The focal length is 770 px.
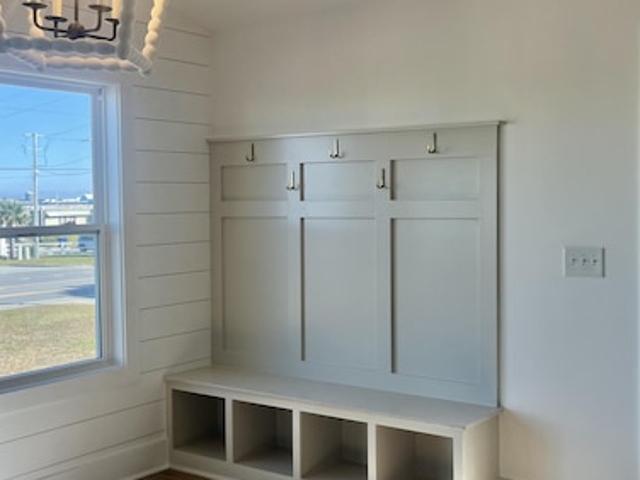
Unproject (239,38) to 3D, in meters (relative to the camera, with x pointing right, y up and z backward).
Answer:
(-0.46, 1.17, -4.49)

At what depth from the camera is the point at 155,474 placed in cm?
431

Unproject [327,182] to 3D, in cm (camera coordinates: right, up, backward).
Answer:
(4, 31, -415)

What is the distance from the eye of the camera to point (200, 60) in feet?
14.9

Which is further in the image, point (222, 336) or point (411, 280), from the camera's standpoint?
point (222, 336)

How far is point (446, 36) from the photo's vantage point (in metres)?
3.68

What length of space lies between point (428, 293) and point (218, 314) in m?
1.43

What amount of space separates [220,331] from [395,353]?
1212 mm

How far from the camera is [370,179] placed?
399 centimetres

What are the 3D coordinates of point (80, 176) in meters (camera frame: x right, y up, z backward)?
(-1.22, 0.33, -4.06)

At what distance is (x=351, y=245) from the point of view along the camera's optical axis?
408 cm

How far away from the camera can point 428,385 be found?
151 inches

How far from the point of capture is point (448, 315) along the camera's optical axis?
148 inches

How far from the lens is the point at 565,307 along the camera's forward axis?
339 centimetres

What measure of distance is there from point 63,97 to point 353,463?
7.85ft

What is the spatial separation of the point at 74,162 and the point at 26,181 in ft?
0.91

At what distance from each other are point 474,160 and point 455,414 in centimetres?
119

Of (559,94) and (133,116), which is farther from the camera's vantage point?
(133,116)

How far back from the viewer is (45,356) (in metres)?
3.95

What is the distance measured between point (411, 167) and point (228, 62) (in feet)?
4.55

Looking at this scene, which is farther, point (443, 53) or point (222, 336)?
point (222, 336)
